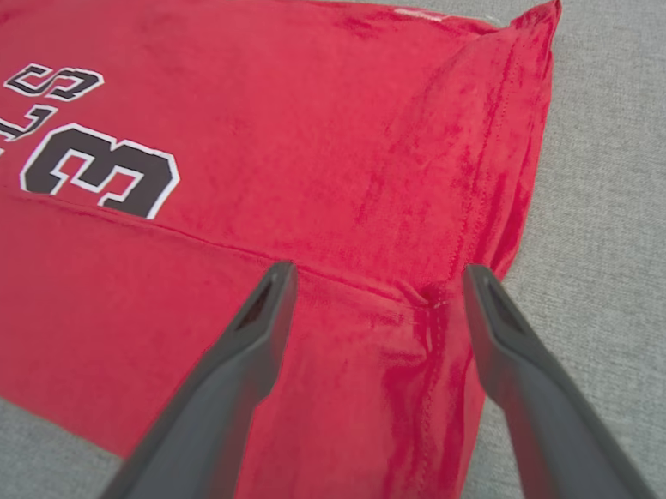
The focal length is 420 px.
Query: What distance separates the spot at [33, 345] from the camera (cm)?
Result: Roughly 17.6 cm
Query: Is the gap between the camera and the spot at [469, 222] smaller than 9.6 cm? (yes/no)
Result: No
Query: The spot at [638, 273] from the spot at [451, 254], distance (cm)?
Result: Roughly 6.9 cm
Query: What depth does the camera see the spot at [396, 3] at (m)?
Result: Roughly 0.247 m
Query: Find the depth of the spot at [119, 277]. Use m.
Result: Roughly 0.180 m
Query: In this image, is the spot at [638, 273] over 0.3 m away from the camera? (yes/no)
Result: No
